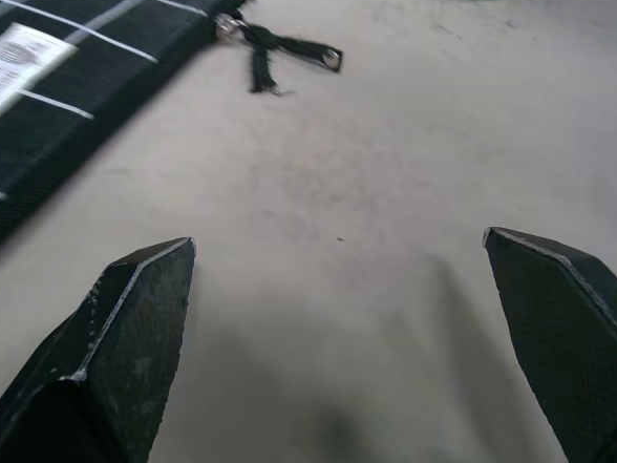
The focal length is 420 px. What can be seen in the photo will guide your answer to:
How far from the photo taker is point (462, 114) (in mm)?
160

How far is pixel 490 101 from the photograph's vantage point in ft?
0.543

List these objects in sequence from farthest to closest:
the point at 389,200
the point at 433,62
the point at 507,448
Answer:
the point at 433,62
the point at 389,200
the point at 507,448

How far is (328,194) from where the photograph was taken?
5.24 inches

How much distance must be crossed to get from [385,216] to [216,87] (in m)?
0.087

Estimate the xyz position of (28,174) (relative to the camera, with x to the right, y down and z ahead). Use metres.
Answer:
(-0.080, -0.016, 0.118)

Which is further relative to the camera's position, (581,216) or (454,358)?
(581,216)

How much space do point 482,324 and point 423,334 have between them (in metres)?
0.016

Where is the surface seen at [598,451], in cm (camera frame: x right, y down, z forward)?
(4.4, 3.3, 6.3)

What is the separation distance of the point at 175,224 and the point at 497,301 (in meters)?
0.093

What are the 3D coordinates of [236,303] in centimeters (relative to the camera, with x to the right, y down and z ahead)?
(-1.8, 1.9, 10.7)

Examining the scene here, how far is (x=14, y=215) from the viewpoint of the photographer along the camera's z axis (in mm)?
115

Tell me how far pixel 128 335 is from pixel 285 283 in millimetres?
52

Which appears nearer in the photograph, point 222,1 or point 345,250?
point 345,250

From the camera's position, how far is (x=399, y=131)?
153mm

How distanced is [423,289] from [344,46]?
12.4cm

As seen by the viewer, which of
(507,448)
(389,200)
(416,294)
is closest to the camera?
(507,448)

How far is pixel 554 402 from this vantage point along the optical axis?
0.242ft

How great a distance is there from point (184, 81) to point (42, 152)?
6.3cm

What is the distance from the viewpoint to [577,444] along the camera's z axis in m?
0.068

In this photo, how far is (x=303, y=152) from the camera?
0.472 ft

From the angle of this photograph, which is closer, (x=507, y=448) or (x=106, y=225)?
(x=507, y=448)

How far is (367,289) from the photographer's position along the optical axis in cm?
11.3
